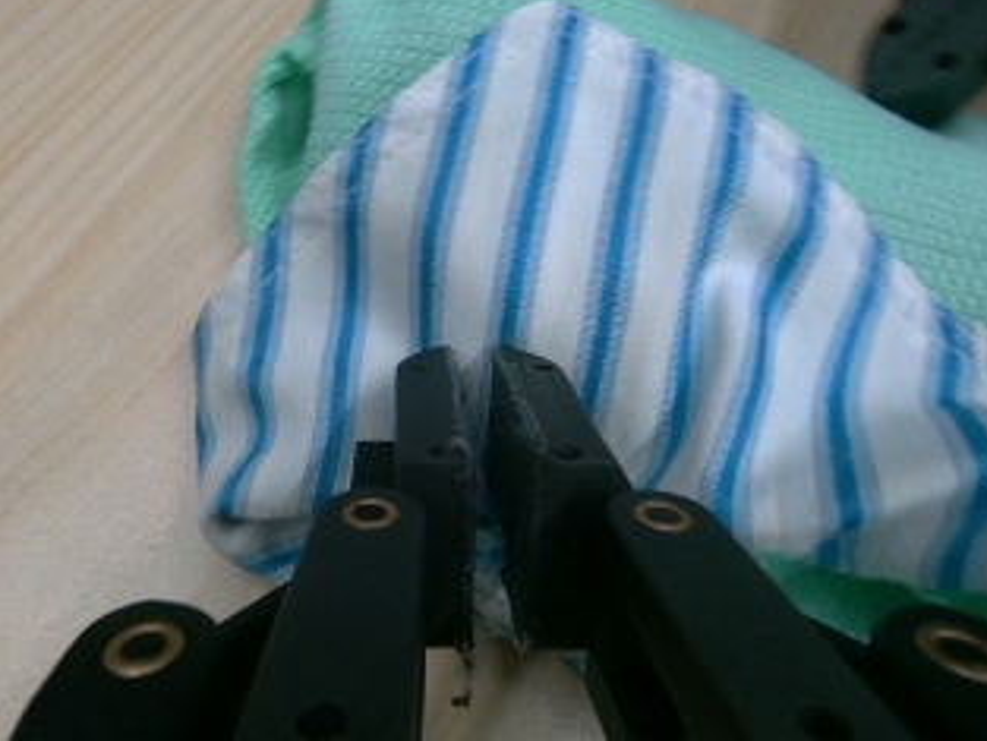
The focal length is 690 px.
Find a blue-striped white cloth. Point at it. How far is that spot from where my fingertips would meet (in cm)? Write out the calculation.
Where the fingertips would meet: pixel (471, 408), depth ≈ 11.4 cm
Blue-striped white cloth: pixel (569, 212), depth ≈ 11.0 cm
Forward = object depth − fingertip depth = 11.0 − 11.4 = -0.4 cm
Right of the fingertips ≈ 1.5 cm
Down from the fingertips ≈ -3.2 cm
Straight-line distance = √(forward² + right² + down²) = √((-0.4)² + 1.5² + (-3.2)²) = 3.6 cm
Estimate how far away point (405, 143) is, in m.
0.10
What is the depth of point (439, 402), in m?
0.09
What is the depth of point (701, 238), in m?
0.11
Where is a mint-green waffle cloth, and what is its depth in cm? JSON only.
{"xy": [966, 187], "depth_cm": 10.0}
